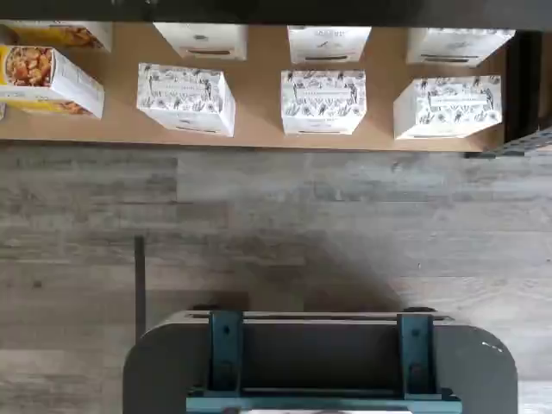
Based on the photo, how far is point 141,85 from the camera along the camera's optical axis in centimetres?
74.9

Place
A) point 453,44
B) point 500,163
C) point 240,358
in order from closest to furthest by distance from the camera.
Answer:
point 240,358 < point 453,44 < point 500,163

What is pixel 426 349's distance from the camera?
639mm

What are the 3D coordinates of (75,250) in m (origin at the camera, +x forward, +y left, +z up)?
(1.012, 0.402, -0.066)

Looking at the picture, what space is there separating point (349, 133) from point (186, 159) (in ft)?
1.052

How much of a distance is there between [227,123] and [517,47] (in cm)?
52.0

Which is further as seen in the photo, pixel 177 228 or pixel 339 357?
pixel 177 228

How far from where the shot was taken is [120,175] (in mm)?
1009

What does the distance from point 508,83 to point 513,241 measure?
0.290m

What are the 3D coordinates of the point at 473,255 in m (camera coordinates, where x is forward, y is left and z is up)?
(0.989, -0.361, -0.074)

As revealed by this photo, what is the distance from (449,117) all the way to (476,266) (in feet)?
1.190

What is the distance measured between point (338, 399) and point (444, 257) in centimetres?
47.2

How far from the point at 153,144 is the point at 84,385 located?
1.594 feet

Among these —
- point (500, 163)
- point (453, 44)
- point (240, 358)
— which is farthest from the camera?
point (500, 163)

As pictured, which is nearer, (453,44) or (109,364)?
(453,44)

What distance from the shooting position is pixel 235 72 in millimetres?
925

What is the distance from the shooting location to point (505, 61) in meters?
0.932

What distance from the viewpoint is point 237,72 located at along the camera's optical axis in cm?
92.5

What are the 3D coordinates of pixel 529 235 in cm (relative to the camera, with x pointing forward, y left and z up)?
(98.5, -46.3, -3.5)

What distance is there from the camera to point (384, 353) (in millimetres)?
661

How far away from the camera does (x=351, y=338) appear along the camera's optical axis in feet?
2.174

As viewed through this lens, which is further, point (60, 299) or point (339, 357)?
point (60, 299)

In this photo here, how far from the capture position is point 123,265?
1009mm
